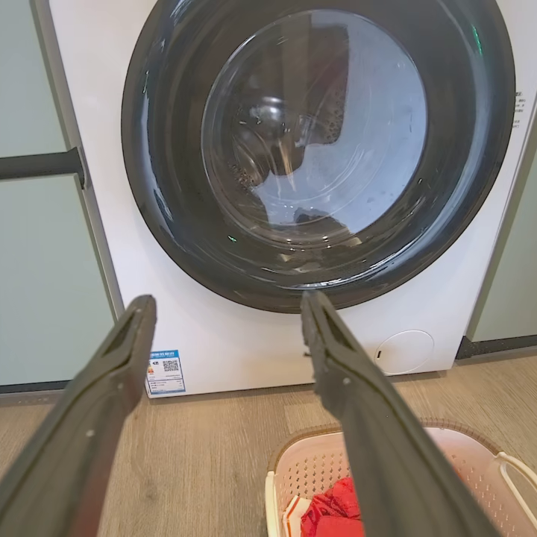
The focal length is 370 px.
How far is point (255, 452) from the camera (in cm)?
61.7
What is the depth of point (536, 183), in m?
0.55
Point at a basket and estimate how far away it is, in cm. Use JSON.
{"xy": [311, 465], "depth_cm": 49.4}
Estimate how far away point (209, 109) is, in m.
0.45
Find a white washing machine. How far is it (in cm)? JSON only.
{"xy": [301, 127], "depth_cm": 48.3}
